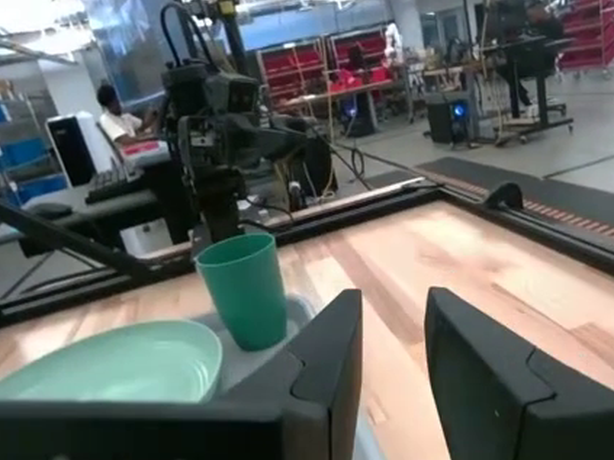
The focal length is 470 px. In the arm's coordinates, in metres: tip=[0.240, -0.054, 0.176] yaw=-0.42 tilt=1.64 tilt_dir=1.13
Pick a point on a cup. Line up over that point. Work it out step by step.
Cup: at (238, 263)
Spot straight below the gripper: below the picture
Offset right in the picture ≈ -0.133 m
Offset up in the picture ≈ 0.314 m
Picture right, in the arm's axes = (cos(yaw), sin(yaw)) = (cos(-0.42), sin(-0.42)) = (0.913, -0.408)
Picture up, in the arm's axes = (-sin(yaw), cos(yaw)) = (0.408, 0.913)
Move = offset right · picture right + offset up · picture up = -0.133 · (0.913, -0.408) + 0.314 · (0.408, 0.913) = (0.007, 0.341) m
Goal = tip + move = (0.240, -0.054) + (0.007, 0.341) = (0.247, 0.287) m
Length of the move = √(0.007² + 0.341²) = 0.341 m
Lined up already (within 0.02 m)? 0.341 ≥ 0.02, so no
